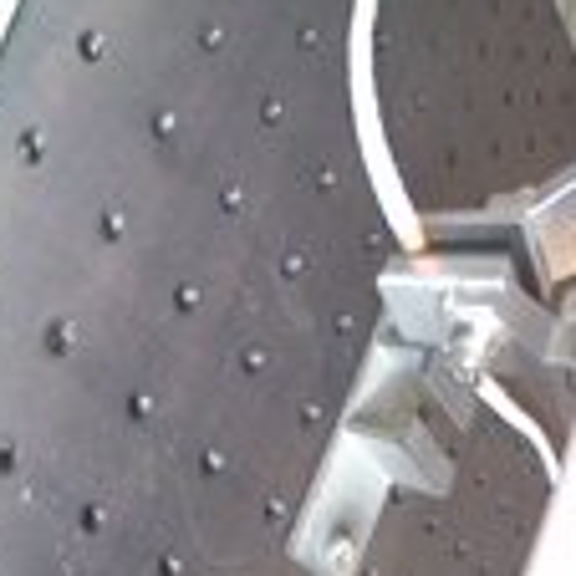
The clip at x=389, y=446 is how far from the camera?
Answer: 6.4 inches
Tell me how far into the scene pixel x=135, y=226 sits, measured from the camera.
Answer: 5.3 inches
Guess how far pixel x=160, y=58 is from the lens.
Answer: 5.5 inches
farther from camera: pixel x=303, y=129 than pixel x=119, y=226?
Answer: yes
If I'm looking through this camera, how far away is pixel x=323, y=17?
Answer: 6.8 inches
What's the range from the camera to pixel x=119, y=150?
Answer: 5.2 inches
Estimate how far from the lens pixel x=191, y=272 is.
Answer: 5.7 inches
